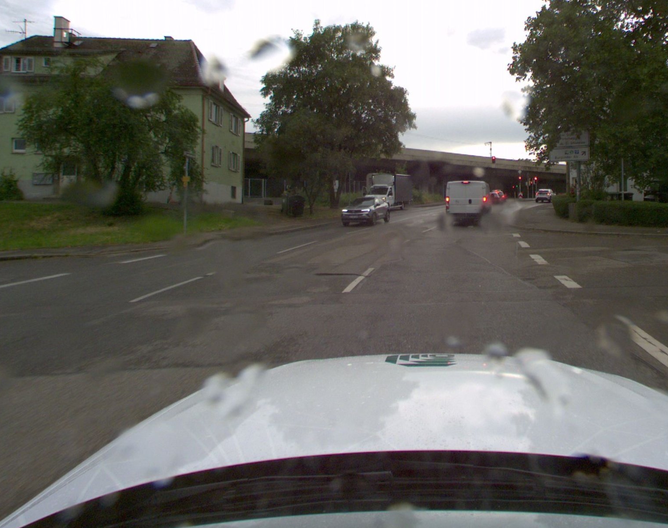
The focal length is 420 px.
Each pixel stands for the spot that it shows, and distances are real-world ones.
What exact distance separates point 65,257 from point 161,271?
5176mm

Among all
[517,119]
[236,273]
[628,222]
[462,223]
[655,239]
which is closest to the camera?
[236,273]

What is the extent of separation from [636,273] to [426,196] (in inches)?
1858

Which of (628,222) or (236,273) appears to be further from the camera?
(628,222)

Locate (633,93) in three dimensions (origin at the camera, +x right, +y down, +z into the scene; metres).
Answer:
(15.15, -8.37, 18.07)

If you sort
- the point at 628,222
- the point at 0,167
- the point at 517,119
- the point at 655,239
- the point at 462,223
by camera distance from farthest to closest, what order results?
the point at 0,167, the point at 517,119, the point at 462,223, the point at 628,222, the point at 655,239

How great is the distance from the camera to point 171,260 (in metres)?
12.1

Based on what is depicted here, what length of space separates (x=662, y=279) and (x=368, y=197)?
29.4m

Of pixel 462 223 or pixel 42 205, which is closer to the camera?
pixel 462 223

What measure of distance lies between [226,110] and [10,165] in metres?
12.9

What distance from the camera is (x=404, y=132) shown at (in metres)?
33.6

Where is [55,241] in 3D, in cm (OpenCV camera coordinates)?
(-931, -94, 1670)

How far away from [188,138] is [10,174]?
13.7m

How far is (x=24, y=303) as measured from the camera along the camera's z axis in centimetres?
793

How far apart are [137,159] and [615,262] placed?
62.6 ft

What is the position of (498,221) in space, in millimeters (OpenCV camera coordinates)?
(9239, -2212, 22431)

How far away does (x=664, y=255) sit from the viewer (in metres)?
8.78

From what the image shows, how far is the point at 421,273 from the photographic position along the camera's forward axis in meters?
8.43

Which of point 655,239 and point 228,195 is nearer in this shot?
point 655,239

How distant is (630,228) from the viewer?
14.4 m

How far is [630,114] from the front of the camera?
15380 mm

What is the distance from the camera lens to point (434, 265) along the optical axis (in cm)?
918

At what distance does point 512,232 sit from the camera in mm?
16200
